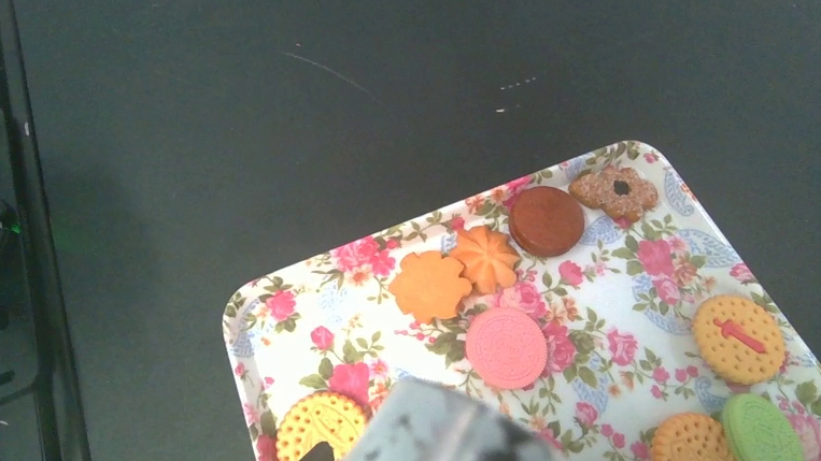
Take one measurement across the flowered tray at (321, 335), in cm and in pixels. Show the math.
Real size ≈ 31.2 cm
Edge pixels: (228, 304), (771, 302)
Apparent size = sqrt((771 - 228)^2 + (304 - 302)^2) = 543 px
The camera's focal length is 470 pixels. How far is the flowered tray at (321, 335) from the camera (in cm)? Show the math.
Depth = focal length * real size / apparent size = 470 * 31.2 / 543 = 27.0 cm
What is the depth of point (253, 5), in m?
0.377
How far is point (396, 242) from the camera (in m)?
0.286
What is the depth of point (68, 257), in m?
0.285
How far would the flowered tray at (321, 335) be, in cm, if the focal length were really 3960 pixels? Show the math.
Depth = focal length * real size / apparent size = 3960 * 31.2 / 543 = 227.5 cm
